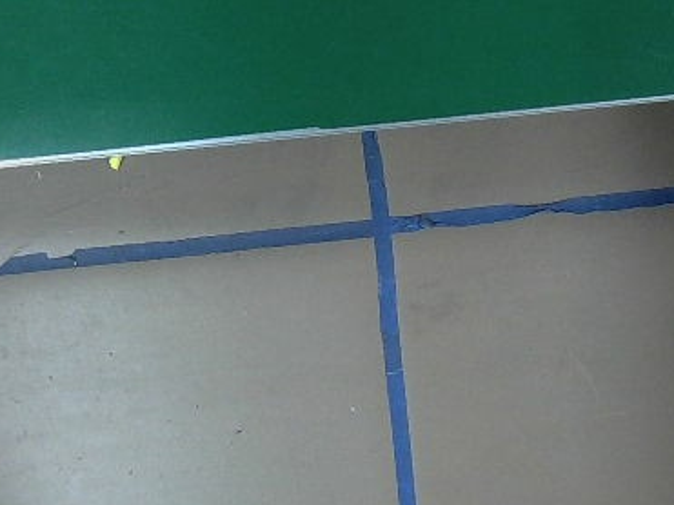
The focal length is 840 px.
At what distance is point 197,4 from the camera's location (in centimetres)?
40.5

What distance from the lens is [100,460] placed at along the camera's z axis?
1.613ft

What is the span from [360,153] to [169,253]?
0.123 metres

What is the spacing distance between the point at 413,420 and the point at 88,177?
23.4 cm

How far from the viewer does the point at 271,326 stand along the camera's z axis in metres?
0.486

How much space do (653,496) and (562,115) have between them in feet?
0.764

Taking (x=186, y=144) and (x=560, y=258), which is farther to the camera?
(x=560, y=258)

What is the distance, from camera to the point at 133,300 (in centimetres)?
48.5

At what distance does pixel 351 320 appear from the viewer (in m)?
0.486

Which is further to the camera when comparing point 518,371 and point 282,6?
point 518,371

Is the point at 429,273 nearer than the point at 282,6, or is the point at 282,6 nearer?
the point at 282,6

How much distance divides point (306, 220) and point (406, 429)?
0.446 ft

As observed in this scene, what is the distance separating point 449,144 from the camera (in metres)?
0.480

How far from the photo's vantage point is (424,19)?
0.404 metres

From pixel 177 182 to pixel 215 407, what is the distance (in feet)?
0.434

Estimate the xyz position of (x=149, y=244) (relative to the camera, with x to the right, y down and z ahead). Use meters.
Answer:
(-0.107, -0.005, 0.483)

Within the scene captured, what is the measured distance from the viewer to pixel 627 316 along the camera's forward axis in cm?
48.6

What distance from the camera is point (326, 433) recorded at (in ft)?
1.610

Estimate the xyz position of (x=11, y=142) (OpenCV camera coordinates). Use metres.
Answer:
(-0.155, -0.052, 0.407)

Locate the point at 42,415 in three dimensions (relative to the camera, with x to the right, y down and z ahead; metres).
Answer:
(-0.171, 0.095, 0.490)

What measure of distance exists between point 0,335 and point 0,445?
0.066m
